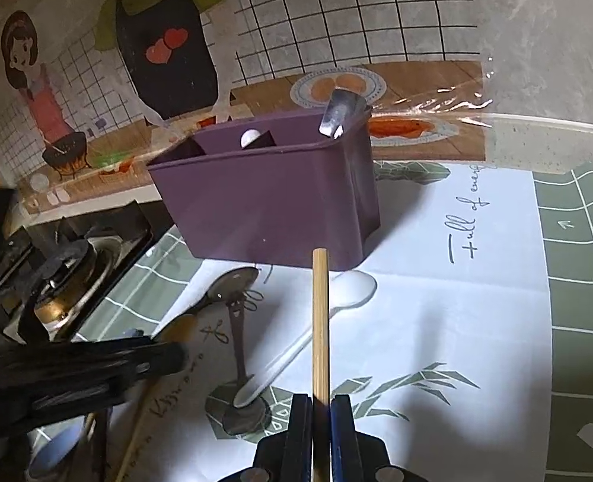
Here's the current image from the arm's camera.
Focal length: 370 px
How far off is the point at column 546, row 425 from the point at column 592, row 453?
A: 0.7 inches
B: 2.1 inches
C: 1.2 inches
C
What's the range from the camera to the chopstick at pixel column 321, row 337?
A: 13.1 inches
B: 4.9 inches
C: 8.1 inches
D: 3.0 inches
B
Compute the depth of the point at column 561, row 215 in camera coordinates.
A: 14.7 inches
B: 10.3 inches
B
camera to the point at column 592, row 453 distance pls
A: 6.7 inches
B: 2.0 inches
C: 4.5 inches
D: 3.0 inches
C
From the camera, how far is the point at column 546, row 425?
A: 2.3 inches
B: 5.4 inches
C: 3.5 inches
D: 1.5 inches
B
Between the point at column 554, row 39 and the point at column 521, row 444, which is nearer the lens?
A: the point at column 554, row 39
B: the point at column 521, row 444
B
